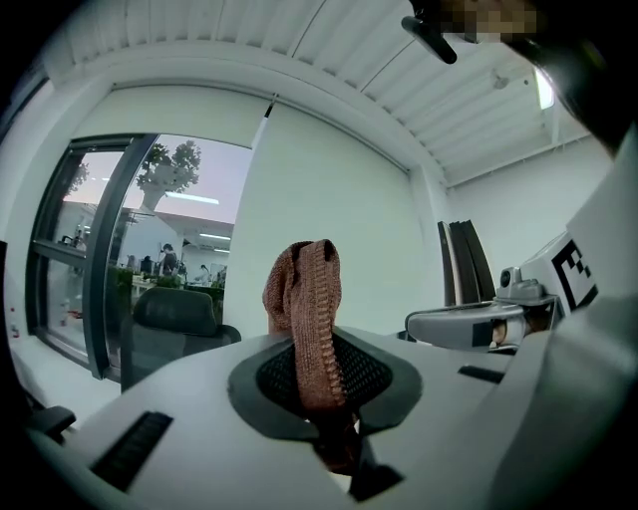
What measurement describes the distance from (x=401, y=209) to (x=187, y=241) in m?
1.83

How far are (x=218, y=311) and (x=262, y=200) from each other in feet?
2.11

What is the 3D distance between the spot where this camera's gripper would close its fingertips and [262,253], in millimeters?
730

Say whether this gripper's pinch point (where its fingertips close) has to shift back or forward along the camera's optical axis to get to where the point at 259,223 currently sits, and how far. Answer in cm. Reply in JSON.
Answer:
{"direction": "forward", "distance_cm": 67.6}

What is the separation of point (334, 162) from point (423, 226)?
128.6 centimetres

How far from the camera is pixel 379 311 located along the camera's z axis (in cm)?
107.6

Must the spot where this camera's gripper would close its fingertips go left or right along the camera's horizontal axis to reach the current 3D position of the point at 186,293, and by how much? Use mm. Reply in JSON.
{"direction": "left", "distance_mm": 569}

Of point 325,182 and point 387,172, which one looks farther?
point 387,172

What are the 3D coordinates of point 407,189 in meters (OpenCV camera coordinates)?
(1.101, -0.810, 1.654)

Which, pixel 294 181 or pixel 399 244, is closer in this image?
pixel 294 181

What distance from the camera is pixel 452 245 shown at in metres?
1.39

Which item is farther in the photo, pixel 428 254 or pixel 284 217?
pixel 428 254

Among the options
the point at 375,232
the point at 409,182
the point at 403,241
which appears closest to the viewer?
the point at 375,232

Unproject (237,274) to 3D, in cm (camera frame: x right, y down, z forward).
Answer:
(-40.8, 10.2, 69.6)

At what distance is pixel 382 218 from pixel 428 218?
2.595 ft

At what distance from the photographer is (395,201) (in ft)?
4.74

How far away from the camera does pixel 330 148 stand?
44.91 inches

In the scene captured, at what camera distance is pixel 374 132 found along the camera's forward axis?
1332 mm

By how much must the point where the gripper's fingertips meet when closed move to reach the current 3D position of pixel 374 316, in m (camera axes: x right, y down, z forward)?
(0.402, 0.414, 0.934)

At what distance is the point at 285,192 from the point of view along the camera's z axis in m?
0.89

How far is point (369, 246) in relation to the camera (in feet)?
3.73

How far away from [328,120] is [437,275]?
6.481 feet

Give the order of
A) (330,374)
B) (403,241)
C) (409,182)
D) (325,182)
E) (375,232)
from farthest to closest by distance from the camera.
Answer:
1. (409,182)
2. (403,241)
3. (375,232)
4. (325,182)
5. (330,374)

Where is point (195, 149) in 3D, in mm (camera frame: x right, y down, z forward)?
(-779, -659, 675)

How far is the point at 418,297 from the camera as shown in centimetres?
137.5

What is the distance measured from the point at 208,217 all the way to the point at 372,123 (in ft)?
5.60

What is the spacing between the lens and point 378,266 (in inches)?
45.19
